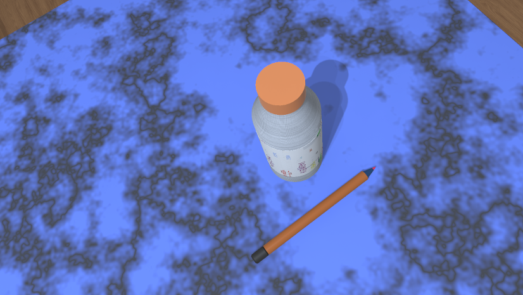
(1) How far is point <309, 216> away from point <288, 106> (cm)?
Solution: 12cm
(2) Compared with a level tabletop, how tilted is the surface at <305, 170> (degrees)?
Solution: 90 deg
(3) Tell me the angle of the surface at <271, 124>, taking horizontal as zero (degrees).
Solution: 66 deg
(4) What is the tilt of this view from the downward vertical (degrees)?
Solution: 23 deg
